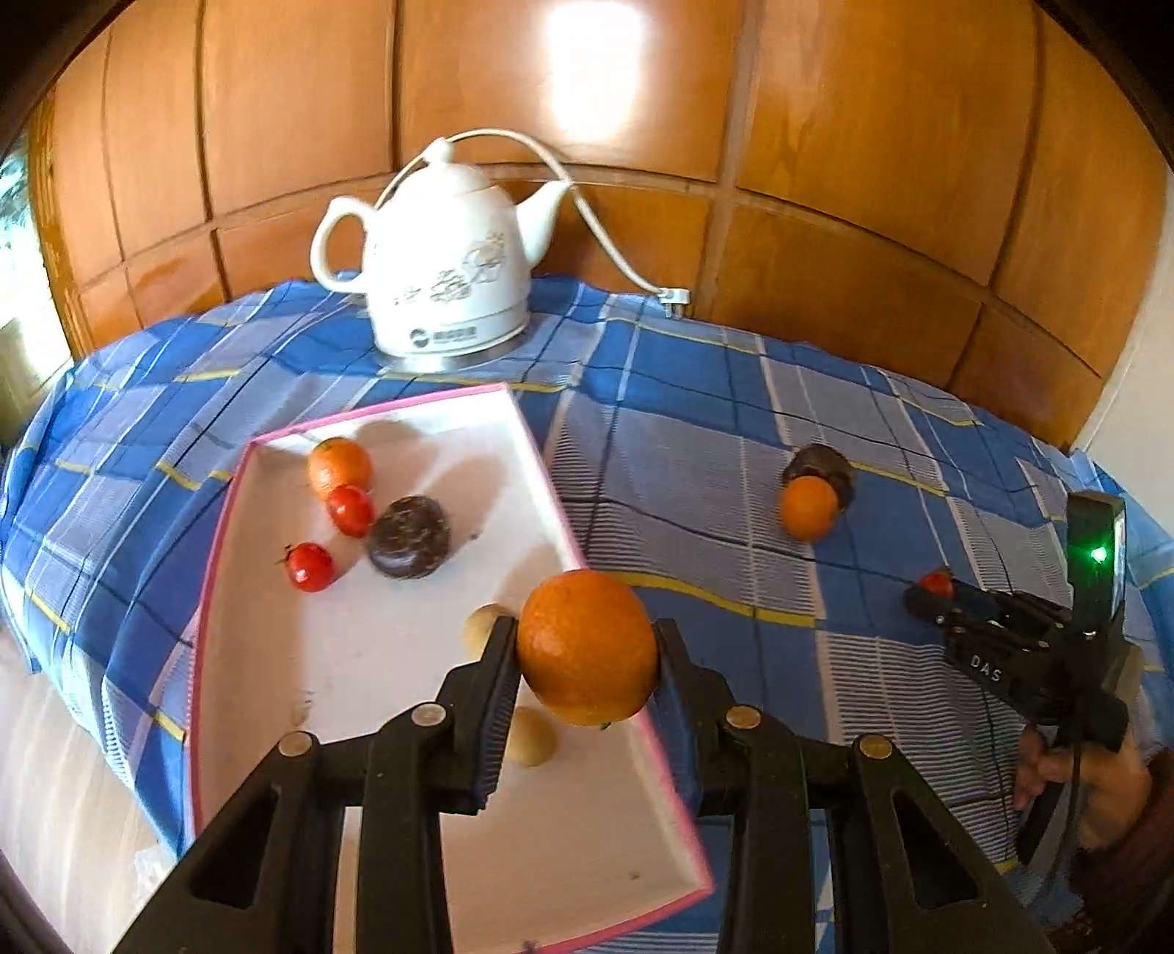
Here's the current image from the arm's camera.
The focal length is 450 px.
Tell me how wide the large orange at pixel (585, 648) is. Report lengths in mm. Roughly is fine.
=> 33 mm or so.
depth from camera for the large orange at pixel (585, 648)
Report lengths in mm. Roughly is fine.
=> 100 mm, roughly.
distance from camera to the white tray at pixel (221, 661) (mm)? Roughly is fine.
=> 157 mm.
